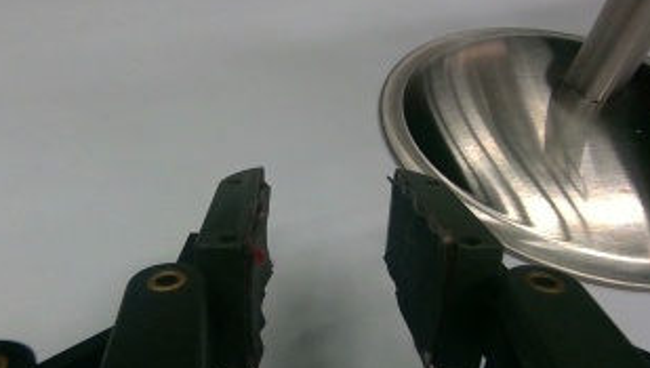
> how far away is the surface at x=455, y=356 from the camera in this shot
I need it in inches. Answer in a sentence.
The surface at x=455, y=356 appears at a camera distance of 3.1 inches.
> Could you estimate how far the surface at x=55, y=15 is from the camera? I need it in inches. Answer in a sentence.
Along the camera's viewing axis, the surface at x=55, y=15 is 9.3 inches out.
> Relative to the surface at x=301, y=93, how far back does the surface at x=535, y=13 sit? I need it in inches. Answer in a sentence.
The depth gap between the surface at x=301, y=93 and the farther surface at x=535, y=13 is 2.4 inches.
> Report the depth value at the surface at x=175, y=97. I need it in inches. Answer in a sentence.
Looking through the camera, the surface at x=175, y=97 is about 7.7 inches away.
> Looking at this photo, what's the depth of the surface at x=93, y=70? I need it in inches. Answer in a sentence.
Measured from the camera, the surface at x=93, y=70 is 8.1 inches away.
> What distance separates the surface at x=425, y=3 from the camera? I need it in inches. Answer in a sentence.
The surface at x=425, y=3 appears at a camera distance of 10.4 inches.
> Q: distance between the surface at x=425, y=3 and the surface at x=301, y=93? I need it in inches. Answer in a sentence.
Between the surface at x=425, y=3 and the surface at x=301, y=93, the distance is 4.4 inches.
